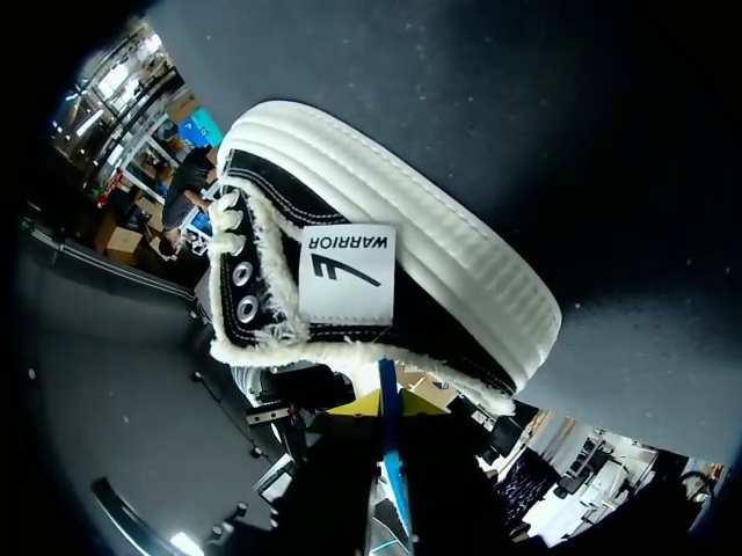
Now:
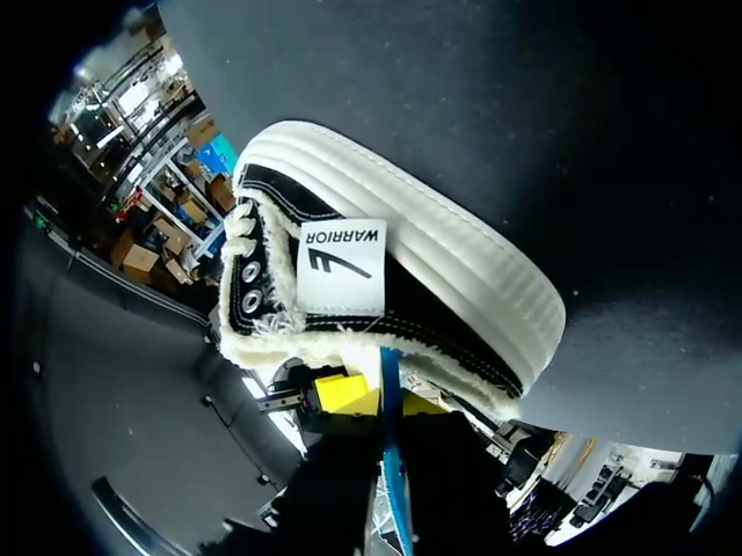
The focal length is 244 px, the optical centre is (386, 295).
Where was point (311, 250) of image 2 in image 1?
[314, 256]
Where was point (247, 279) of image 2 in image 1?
[239, 282]
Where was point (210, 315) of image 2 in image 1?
[195, 289]
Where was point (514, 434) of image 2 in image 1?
hidden
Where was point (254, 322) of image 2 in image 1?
[254, 334]
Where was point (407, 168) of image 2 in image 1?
[414, 164]
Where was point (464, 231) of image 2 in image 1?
[472, 238]
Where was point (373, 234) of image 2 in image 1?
[382, 241]
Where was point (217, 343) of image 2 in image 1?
[204, 318]
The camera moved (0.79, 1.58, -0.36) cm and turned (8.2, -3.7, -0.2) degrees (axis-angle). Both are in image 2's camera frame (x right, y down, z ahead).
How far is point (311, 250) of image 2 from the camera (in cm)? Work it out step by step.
Match in image 1: (314, 256)
Lens distortion: small
Without the rotation = (314, 256) rotated by (-8.2, 3.7, 0.2) degrees = (332, 291)
Shift in y = 291 − 250 = 41 px
Pixels from centre = 291 − 295 = -4 px
Depth = (focal length × move down − pixels from centre × move ahead) ÷ shift = (244 × 1.58 − (-4) × (-0.36)) ÷ 41 = (385.52 − 1.44) ÷ 41 = 384.08 ÷ 41 = 9.4 cm
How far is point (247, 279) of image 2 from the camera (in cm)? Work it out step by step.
Match in image 1: (239, 282)
Lens distortion: too large to triangulate
Depth ≈ 10.3 cm
